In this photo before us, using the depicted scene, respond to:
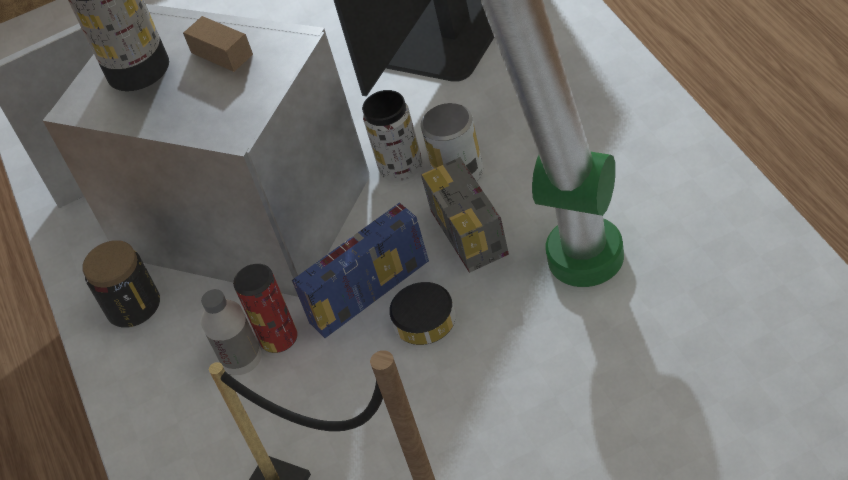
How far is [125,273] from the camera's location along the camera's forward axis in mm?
1860

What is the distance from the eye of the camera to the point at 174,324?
1.921 m

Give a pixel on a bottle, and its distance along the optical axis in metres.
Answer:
(229, 333), 1.776 metres

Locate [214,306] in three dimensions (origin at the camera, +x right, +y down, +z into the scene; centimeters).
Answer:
(-26.7, 8.5, 175.2)

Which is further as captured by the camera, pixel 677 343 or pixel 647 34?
pixel 647 34

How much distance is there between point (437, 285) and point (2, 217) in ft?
5.790

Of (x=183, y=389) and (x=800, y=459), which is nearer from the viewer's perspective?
(x=800, y=459)

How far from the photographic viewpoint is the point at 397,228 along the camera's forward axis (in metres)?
1.830

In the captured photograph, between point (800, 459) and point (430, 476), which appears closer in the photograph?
point (430, 476)

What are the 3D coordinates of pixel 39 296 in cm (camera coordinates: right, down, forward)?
(-86.2, 12.7, 307.6)

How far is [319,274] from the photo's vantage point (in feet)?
5.913

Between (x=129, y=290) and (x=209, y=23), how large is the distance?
0.379 metres

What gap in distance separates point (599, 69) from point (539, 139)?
521 mm

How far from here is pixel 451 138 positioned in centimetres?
190.7

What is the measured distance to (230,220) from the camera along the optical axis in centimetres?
182.6

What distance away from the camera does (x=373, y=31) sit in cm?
199.6

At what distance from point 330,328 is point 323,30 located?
399mm

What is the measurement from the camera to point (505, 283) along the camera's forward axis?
1.859 metres
